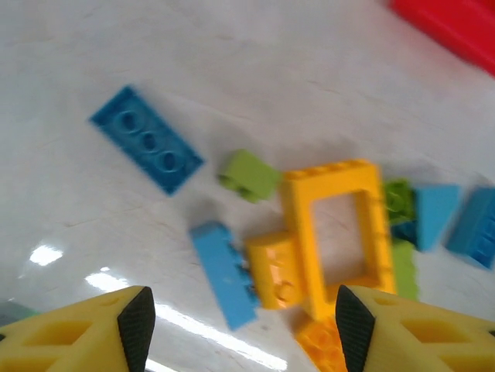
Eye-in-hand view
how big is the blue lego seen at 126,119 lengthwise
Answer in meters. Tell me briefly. 0.061 metres.
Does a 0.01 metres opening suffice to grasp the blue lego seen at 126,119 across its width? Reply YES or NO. NO
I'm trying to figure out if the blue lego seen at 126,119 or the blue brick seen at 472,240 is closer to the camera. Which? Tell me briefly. The blue lego.
